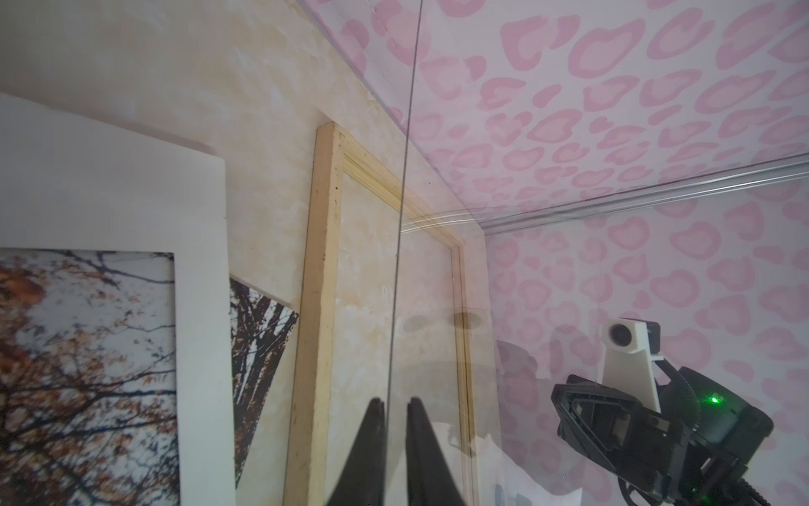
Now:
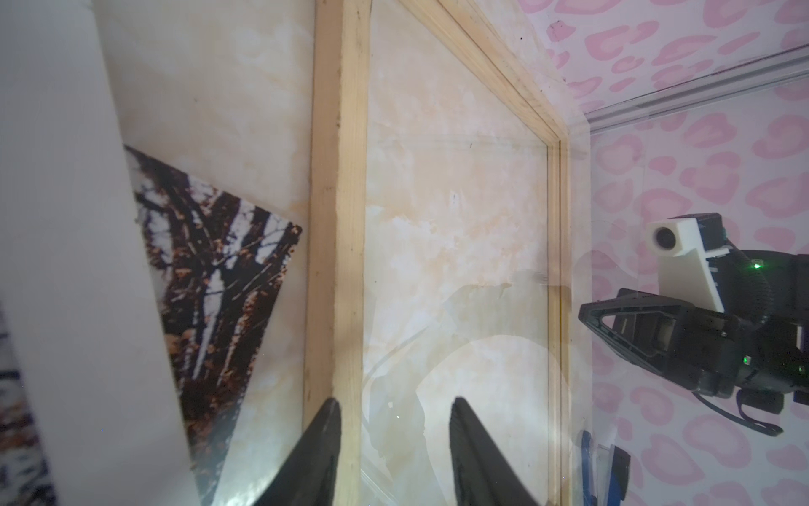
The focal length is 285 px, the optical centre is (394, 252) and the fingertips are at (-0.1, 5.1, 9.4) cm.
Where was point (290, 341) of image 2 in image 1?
[285, 384]
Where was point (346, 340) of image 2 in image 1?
[323, 381]
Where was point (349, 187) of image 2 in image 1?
[328, 291]
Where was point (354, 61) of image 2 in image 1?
[332, 224]
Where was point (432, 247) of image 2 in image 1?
[370, 324]
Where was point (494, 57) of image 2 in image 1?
[409, 204]
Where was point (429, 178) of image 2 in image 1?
[369, 279]
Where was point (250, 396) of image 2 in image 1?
[262, 418]
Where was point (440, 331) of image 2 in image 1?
[374, 383]
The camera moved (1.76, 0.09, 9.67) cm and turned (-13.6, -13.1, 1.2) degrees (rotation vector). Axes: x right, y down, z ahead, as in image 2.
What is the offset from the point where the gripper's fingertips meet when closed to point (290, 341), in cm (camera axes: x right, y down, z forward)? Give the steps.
Same point in image 1: (285, 384)
Lens distortion: small
Corrected for the turn = (285, 384) rotated by (13.6, 13.1, -1.2) degrees = (362, 305)
Shift in x = 362 - 290 = 72 px
Pixels from centre = 362 - 394 = -32 px
Depth = (focal length * move right - pixels from centre * move ahead) / shift = (285 * 1.76 - (-32) * 9.67) / 72 = (501.6 - (-309.44)) / 72 = 811.04 / 72 = 11.3 cm
Right of the camera ≈ -4.1 cm
Down from the camera ≈ 3.3 cm
From the fingertips = (right, down, depth) - fingertips = (-4.1, 3.3, 11.3) - (-0.1, 5.1, 9.4) = (-4.0, -1.8, 1.9) cm
Between the fingers? no
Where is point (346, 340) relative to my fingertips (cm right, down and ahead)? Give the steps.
Same point in image 1: (323, 381)
Lens distortion: small
Corrected for the turn = (323, 381) rotated by (13.6, 13.1, -1.2) degrees = (394, 304)
Shift in x = 394 - 346 = 48 px
Pixels from centre = 394 - 394 = 0 px
Depth = (focal length * move right - pixels from centre * move ahead) / shift = (285 * 1.76 - 0 * 9.67) / 48 = (501.6 - 0) / 48 = 501.6 / 48 = 10.5 cm
Right of the camera ≈ -1.7 cm
Down from the camera ≈ 3.0 cm
From the fingertips = (right, down, depth) - fingertips = (-1.7, 3.0, 10.5) - (-0.1, 5.1, 9.4) = (-1.6, -2.1, 1.1) cm
Between the fingers? no
